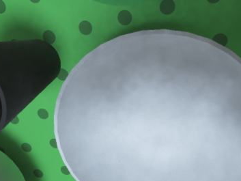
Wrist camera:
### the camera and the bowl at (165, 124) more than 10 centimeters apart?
yes

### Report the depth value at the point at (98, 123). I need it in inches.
Maybe 9.7 inches.

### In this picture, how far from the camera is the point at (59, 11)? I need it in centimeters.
Depth: 22.7 centimeters.

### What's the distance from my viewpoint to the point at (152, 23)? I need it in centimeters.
The camera is 21.3 centimeters from the point at (152, 23).

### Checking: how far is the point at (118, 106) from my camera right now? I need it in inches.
The point at (118, 106) sits about 9.6 inches away.

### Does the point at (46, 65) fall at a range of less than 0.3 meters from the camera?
yes

